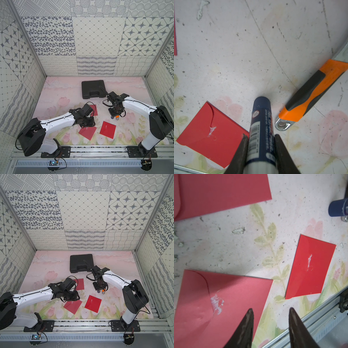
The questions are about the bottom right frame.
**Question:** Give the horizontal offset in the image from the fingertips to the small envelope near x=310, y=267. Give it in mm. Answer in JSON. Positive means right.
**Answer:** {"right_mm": 77}

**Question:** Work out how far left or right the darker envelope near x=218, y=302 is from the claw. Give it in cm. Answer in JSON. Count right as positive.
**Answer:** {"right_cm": -6.7}

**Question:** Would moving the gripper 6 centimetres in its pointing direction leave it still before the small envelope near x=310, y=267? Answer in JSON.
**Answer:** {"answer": true}

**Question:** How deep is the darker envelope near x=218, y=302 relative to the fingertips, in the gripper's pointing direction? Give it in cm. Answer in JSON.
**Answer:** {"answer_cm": 2.5}

